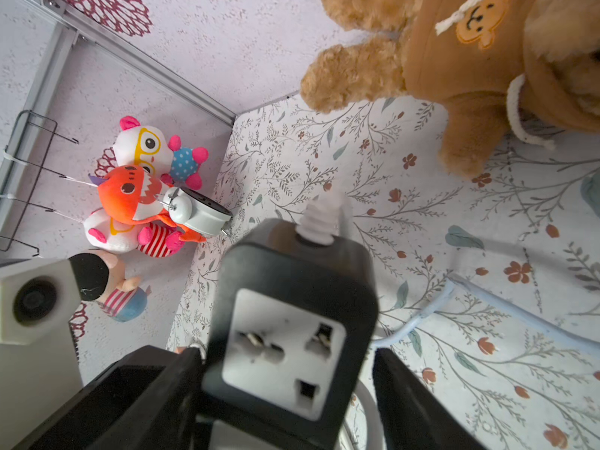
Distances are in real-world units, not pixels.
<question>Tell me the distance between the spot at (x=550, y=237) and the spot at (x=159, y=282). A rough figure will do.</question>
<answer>Around 76 centimetres.</answer>
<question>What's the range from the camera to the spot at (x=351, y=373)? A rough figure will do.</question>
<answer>Around 8 centimetres.</answer>
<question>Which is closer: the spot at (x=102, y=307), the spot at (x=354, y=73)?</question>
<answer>The spot at (x=354, y=73).</answer>
